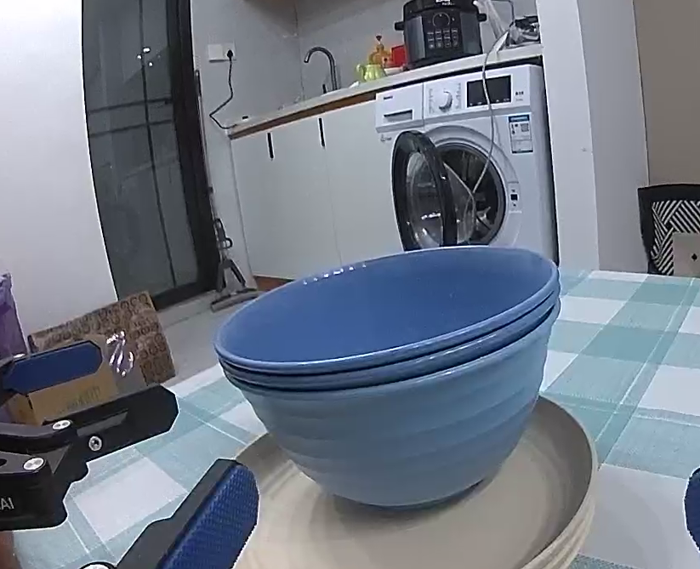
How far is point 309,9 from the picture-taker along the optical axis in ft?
8.960

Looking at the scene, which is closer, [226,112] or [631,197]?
[631,197]

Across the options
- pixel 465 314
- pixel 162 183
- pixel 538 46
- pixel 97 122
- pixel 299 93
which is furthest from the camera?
pixel 299 93

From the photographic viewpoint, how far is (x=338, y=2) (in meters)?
2.553

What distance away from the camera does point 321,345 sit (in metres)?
0.309

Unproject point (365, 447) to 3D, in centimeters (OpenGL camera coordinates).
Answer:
(0.5, -6.2, -19.3)

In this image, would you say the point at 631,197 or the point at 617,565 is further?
the point at 631,197

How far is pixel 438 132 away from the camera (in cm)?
155.5

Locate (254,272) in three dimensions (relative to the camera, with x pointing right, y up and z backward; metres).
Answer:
(-0.529, 0.069, -2.854)

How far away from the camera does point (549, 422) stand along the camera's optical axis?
0.836ft

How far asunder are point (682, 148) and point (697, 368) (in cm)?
154.5

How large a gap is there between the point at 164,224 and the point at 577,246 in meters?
1.997

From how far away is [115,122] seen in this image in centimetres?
230.9

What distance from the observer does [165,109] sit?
246.5 cm

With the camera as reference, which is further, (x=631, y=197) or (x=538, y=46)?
(x=631, y=197)

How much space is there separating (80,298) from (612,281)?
66.56 inches

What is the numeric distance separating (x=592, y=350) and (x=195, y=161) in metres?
2.494

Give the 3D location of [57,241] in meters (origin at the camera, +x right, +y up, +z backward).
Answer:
(-1.026, 0.162, -1.597)

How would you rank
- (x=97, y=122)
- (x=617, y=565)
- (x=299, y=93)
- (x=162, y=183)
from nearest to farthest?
(x=617, y=565)
(x=97, y=122)
(x=162, y=183)
(x=299, y=93)

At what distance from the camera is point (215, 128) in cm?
263.0

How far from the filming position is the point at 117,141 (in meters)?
2.334

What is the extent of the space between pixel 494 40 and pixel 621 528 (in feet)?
5.969

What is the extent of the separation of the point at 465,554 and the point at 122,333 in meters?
1.650
